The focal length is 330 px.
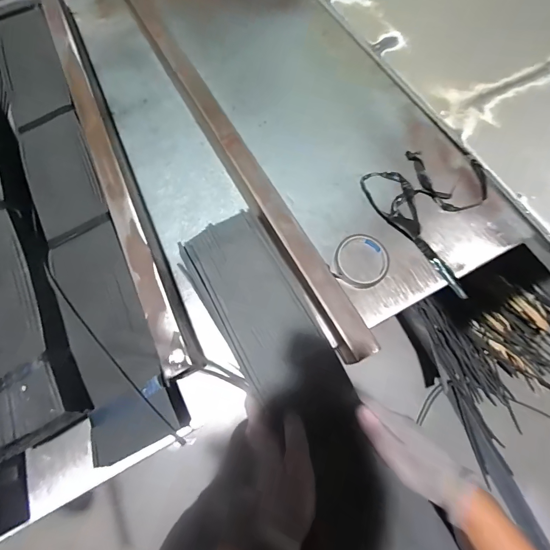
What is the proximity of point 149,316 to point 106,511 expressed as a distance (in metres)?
1.181

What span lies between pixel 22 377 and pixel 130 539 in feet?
3.890

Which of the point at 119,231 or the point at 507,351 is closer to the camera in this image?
the point at 119,231

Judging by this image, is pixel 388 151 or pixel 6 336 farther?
pixel 388 151

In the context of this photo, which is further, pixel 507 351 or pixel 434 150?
pixel 507 351

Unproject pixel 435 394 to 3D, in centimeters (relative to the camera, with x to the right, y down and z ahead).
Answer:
(57.8, 42.1, 129.2)

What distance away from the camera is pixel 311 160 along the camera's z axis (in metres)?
0.638

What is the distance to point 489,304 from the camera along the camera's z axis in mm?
1284

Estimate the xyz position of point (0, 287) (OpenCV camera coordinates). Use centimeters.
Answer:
(-37.8, 1.4, 44.8)

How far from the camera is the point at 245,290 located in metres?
0.480

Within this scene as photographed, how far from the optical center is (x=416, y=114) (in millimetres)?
653

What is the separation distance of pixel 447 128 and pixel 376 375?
0.914 metres

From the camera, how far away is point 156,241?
56.8cm

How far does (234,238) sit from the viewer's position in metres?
0.509

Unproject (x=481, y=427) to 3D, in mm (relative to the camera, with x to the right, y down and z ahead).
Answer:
(728, 524, 1284)

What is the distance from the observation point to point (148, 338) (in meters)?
0.466

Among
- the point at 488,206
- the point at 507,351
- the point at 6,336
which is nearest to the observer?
the point at 6,336

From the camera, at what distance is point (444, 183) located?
614 mm

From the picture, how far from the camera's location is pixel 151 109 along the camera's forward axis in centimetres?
66.3

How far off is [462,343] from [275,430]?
1.138 metres

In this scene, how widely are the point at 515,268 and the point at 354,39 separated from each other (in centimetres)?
100.6

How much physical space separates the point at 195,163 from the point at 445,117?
0.512 metres

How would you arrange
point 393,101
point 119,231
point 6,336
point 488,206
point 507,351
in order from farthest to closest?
1. point 507,351
2. point 393,101
3. point 488,206
4. point 119,231
5. point 6,336
